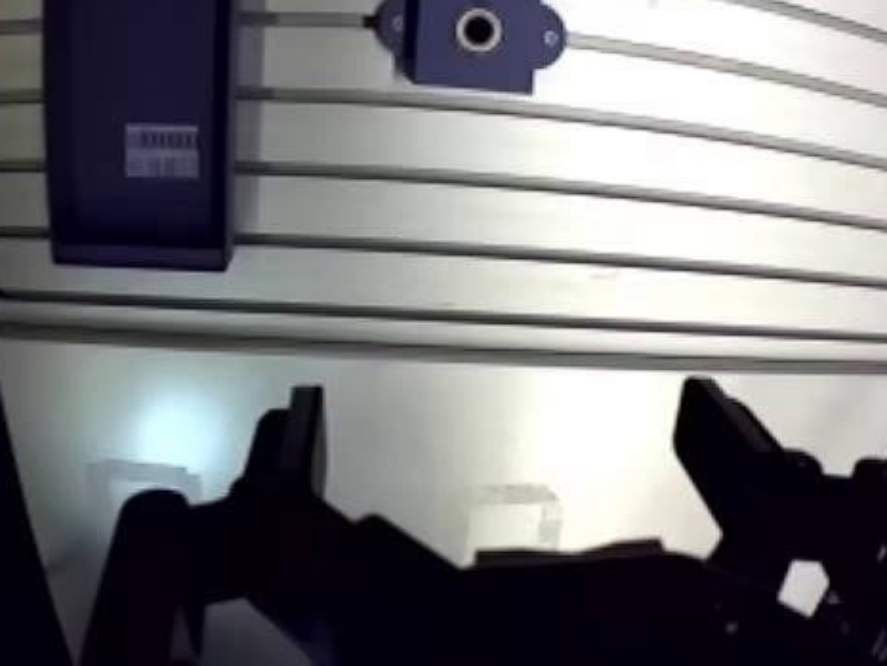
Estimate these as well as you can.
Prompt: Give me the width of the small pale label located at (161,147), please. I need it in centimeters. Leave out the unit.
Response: 3.6

